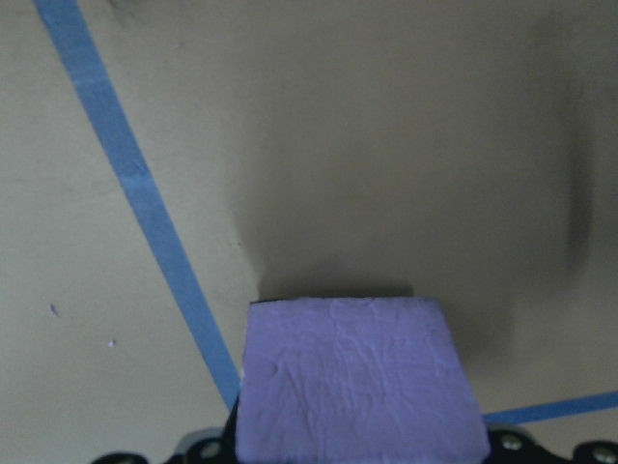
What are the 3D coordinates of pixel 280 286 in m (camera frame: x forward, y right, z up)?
(0.154, -0.011, -0.019)

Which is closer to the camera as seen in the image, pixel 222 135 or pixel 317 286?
pixel 222 135

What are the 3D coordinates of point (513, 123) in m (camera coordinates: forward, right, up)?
(0.127, 0.057, 0.031)

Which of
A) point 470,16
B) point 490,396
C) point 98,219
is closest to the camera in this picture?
point 470,16

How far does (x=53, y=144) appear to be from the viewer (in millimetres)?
128

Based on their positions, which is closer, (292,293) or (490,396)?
(292,293)

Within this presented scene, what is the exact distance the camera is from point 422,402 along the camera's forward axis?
11.3cm

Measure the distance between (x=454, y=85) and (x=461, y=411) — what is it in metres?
0.085

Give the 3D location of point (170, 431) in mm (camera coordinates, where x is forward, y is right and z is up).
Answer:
(190, -61, -85)

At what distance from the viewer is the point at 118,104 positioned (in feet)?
0.401

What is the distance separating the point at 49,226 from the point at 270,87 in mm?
83

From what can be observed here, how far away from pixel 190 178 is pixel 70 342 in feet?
0.275

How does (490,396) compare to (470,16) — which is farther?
(490,396)

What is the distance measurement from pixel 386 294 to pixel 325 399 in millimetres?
53

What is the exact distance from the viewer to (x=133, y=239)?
0.143m

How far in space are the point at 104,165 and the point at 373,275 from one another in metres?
0.091

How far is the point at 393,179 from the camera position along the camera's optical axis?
0.135 meters

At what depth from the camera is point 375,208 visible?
139 mm

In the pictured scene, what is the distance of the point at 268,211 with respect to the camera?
0.457ft

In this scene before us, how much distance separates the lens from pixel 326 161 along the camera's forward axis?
0.431ft

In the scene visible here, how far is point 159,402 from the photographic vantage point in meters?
0.181

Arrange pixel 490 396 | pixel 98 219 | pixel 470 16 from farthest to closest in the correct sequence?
pixel 490 396
pixel 98 219
pixel 470 16

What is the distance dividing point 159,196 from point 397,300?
80 millimetres
